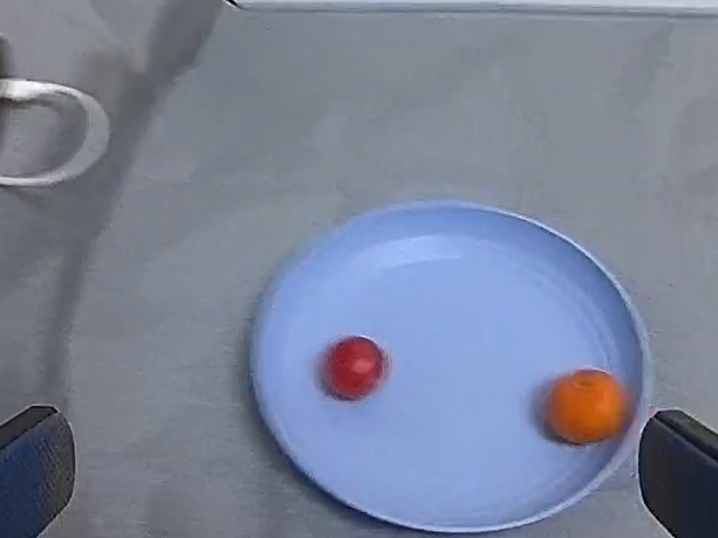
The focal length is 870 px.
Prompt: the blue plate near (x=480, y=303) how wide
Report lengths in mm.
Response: Just about 199 millimeters.

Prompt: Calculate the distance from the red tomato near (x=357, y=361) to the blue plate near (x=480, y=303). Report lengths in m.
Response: About 0.084 meters, straight-line.

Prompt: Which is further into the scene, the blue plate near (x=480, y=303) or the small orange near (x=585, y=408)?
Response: The blue plate.

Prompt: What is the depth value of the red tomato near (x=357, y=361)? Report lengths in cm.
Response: 42.2 centimeters, roughly.

